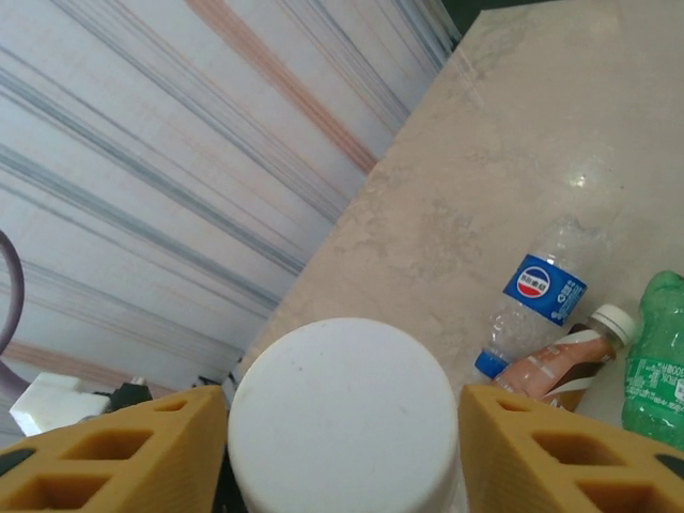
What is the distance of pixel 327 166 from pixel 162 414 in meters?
0.659

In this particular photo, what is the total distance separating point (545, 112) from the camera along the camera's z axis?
50.5cm

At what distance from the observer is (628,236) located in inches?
14.89

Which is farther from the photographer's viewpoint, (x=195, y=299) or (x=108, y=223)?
(x=195, y=299)

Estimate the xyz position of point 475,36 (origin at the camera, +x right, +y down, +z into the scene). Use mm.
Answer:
(216, -345, 665)

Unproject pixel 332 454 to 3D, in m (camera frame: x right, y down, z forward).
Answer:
(-0.001, 0.036, 0.076)

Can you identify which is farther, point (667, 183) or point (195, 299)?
point (195, 299)

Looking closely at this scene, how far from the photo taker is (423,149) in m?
0.619

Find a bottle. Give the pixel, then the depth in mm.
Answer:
[342,418], 80 mm

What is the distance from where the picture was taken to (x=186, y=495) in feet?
0.236

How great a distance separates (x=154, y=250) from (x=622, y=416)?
58.0cm

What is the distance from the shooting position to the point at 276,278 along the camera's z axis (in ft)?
2.415

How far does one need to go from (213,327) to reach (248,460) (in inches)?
26.25

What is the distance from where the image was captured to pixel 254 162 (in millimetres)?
644

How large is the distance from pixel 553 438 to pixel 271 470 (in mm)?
49

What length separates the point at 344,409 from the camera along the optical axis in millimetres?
81

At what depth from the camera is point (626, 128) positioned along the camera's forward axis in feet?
1.404

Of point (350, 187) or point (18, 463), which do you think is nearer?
point (18, 463)
